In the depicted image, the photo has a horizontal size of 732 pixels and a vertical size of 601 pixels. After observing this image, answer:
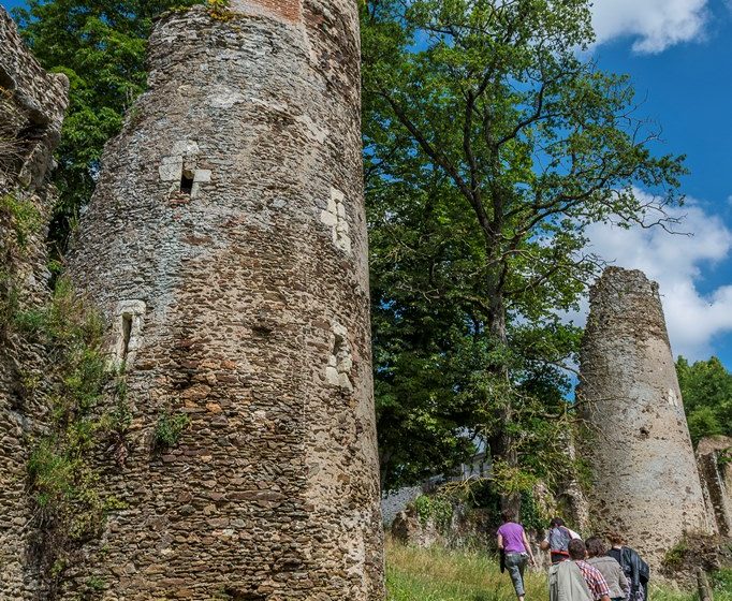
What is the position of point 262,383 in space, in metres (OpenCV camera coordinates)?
(-1.06, 0.85, 7.26)

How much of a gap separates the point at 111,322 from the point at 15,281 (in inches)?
39.9

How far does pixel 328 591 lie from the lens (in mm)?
6840

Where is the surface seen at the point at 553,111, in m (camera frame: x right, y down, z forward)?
(4.40, -4.45, 16.64)

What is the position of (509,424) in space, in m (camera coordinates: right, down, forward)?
(2.88, 2.49, 14.23)

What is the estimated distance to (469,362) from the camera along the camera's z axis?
15125mm

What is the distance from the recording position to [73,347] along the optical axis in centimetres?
739

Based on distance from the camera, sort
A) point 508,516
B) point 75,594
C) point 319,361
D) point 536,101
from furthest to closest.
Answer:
point 536,101, point 508,516, point 319,361, point 75,594

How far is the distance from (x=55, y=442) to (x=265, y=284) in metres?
2.62

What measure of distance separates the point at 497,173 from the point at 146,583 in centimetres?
1268

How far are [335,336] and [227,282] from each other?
1.38m

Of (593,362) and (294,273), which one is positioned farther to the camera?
(593,362)

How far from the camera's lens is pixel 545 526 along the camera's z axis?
15047 mm

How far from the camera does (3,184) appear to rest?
24.0 feet

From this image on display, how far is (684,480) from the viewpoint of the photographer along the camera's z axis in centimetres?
1588

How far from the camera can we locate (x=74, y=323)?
750cm

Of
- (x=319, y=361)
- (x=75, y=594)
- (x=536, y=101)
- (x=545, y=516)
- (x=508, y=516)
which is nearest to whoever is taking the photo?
(x=75, y=594)

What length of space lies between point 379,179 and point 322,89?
10623 millimetres

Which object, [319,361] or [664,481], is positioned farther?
[664,481]

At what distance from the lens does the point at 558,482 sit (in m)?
16.5

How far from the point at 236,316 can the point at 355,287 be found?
182 centimetres

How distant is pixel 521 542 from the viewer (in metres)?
9.53

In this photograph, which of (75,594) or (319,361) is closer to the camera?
(75,594)
